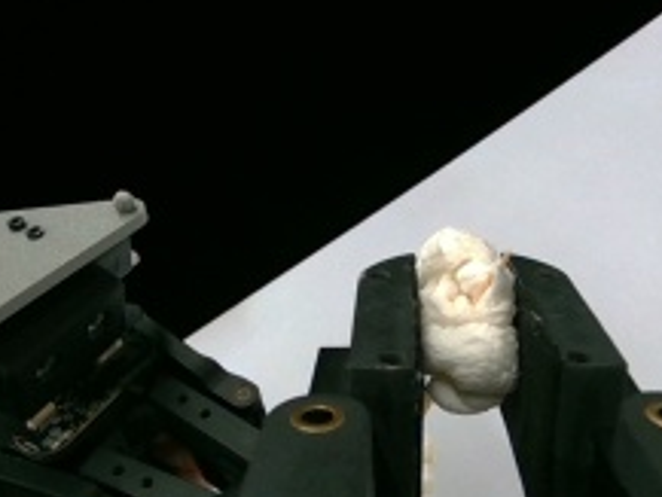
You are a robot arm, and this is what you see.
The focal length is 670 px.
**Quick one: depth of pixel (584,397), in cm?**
7.3 centimeters

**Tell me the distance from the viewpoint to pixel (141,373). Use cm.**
20.4 centimeters

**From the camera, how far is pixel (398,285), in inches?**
4.0 inches

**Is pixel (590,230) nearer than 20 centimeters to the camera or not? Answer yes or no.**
no

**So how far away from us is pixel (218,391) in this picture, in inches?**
8.2 inches

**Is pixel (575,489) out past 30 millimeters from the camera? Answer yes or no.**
yes

